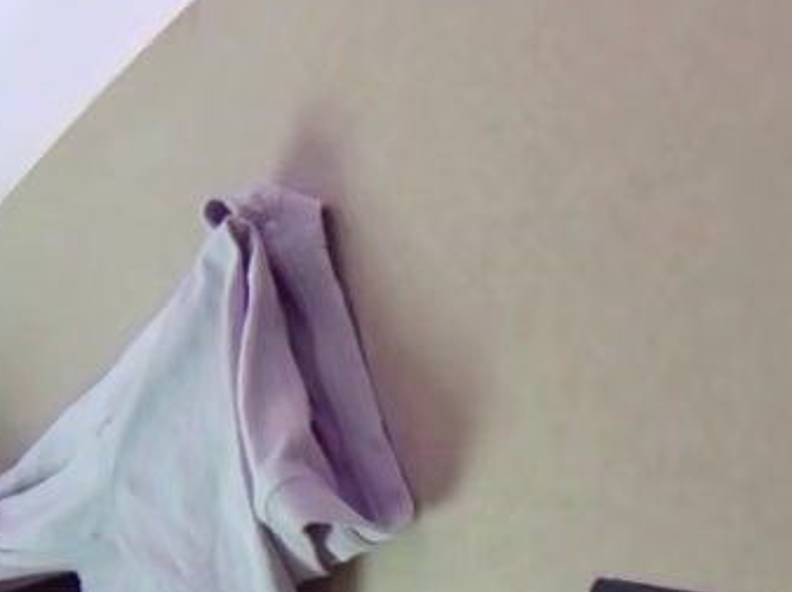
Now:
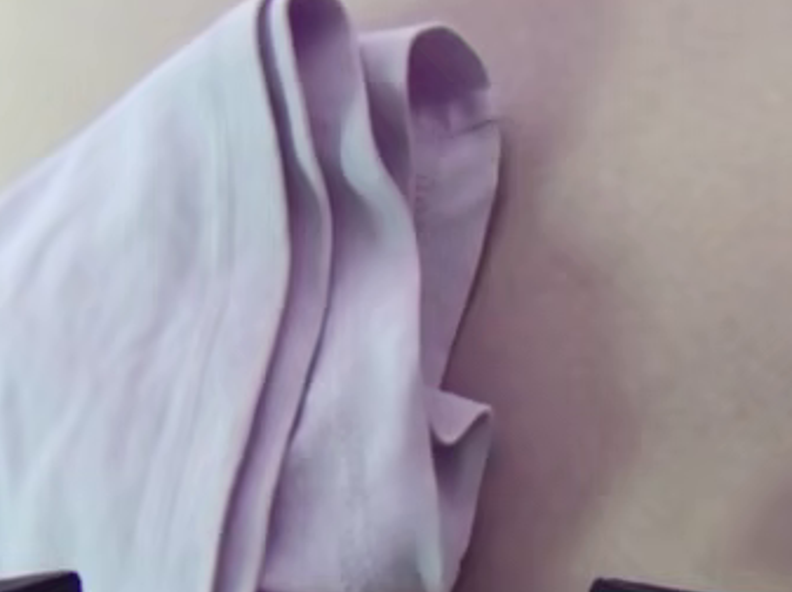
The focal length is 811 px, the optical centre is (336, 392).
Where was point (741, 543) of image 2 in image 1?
[483, 342]
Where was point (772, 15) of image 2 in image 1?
[434, 91]
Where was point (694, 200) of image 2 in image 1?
[425, 200]
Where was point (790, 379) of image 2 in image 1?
[479, 264]
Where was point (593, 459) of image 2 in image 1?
[420, 331]
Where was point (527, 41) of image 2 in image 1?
[343, 144]
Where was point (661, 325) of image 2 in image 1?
[427, 262]
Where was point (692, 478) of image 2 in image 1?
[457, 322]
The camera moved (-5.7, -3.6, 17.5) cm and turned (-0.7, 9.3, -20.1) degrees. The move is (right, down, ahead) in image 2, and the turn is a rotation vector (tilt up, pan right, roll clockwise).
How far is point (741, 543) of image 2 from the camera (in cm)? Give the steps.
Same point in image 1: (483, 342)
Lens distortion: too large to triangulate
Depth ≈ 12.0 cm
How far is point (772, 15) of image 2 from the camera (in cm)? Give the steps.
Same point in image 1: (434, 91)
Lens distortion: too large to triangulate
Depth ≈ 13.0 cm
